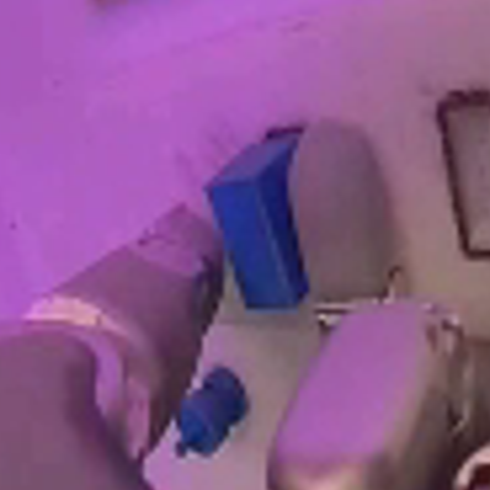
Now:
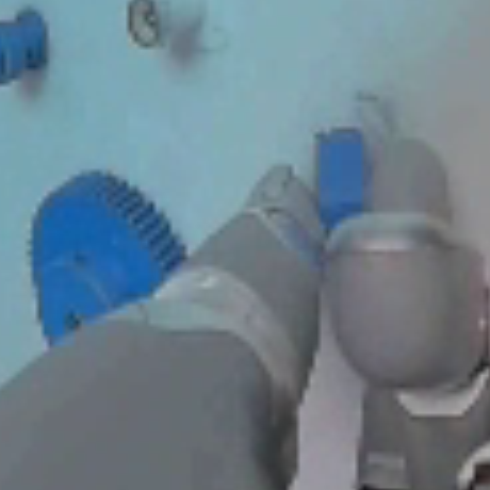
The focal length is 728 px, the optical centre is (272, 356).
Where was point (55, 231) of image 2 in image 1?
out of view
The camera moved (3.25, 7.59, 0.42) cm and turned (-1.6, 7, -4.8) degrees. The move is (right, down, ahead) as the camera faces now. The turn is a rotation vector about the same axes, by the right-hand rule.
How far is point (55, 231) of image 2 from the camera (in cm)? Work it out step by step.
Same point in image 1: out of view, so can't triangulate
Estimated depth ≈ 20.5 cm
